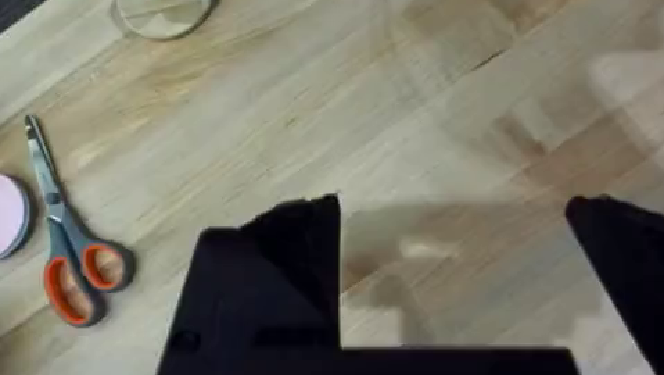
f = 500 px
Prompt: Camera-to-point x=639, y=359 range? (in meters) Leave out the unit.
Response: 0.364

Prompt: Quick one: depth of point x=365, y=49? (in meters) Leave out the unit.
Response: 0.439

Prompt: Let me know the depth of point x=295, y=118. (in meters) Leave out the unit.
Response: 0.442

Prompt: What's the depth of point x=280, y=61 in this frame? (in meters) Leave out the unit.
Response: 0.453

Prompt: Is it more than 0.2 metres from the camera to point x=14, y=142? (Y/N)
Response: Y

